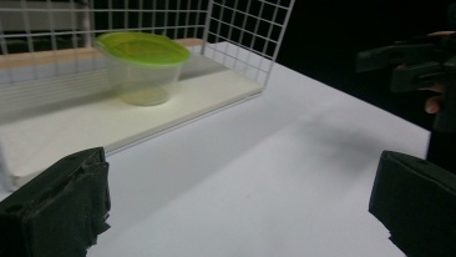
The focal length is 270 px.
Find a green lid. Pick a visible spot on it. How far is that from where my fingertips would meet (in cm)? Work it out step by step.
Where the fingertips would meet: at (237, 167), depth ≈ 11.4 cm
Green lid: at (147, 49), depth ≈ 34.3 cm
Forward = object depth - fingertip depth = 34.3 - 11.4 = 22.9 cm
Right of the fingertips ≈ -9.4 cm
Down from the fingertips ≈ -13.5 cm
Distance = √(forward² + right² + down²) = √(22.9² + (-9.4)² + (-13.5)²) = 28.2 cm
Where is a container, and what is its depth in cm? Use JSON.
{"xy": [151, 69], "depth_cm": 29.8}
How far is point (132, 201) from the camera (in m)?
0.233
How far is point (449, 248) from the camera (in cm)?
6.5
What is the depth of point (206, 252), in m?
0.209
